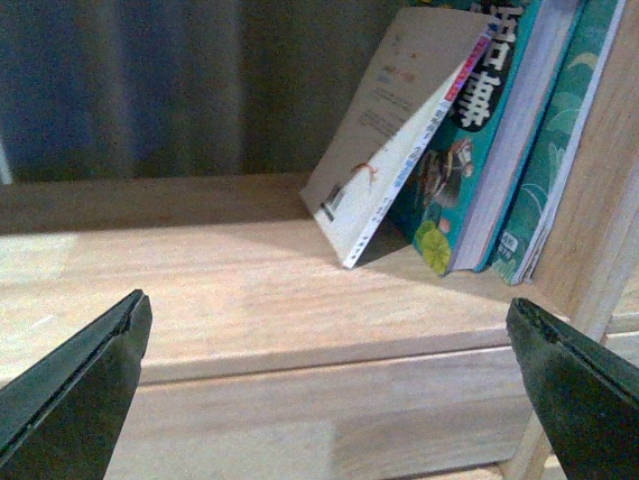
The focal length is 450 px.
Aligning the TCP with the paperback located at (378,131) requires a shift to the right.
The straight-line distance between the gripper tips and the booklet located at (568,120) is two hundred seventy-one millimetres.
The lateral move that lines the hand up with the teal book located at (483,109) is one hundred twenty-nine millimetres to the right.
